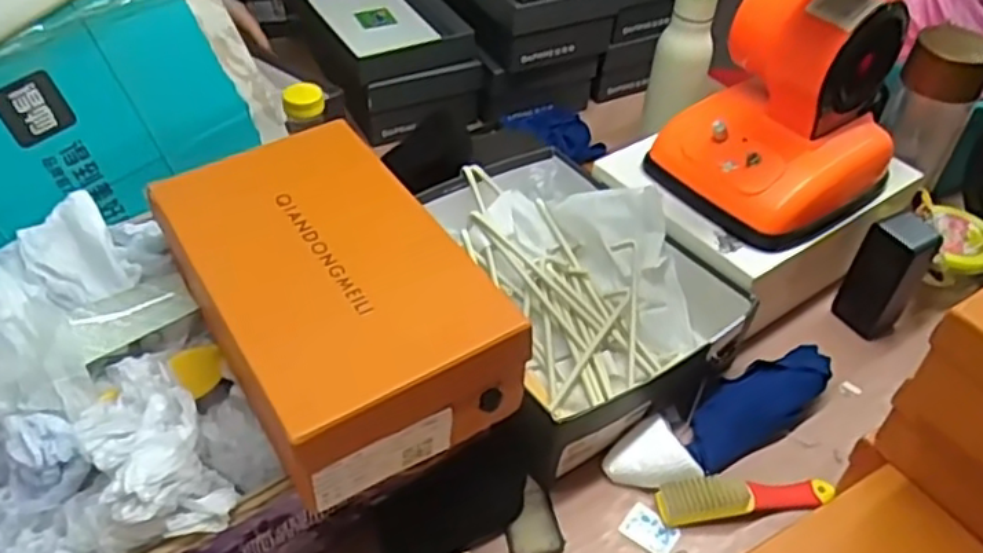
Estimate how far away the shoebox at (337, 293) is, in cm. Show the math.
Edge pixels: (277, 140), (435, 456)
Actual size ≈ 26.4 cm
Size in pixels = √((435 - 277)² + (456 - 140)²) = 353 px
Focal length ≈ 820 px
Depth = focal length · actual size / size in pixels = 820 · 26.4 / 353 = 61.3 cm
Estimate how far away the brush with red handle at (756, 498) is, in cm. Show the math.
Edge pixels: (656, 507), (830, 483)
Actual size ≈ 15.3 cm
Size in pixels = √((830 - 656)² + (507 - 483)²) = 176 px
Depth = focal length · actual size / size in pixels = 820 · 15.3 / 176 = 71.3 cm
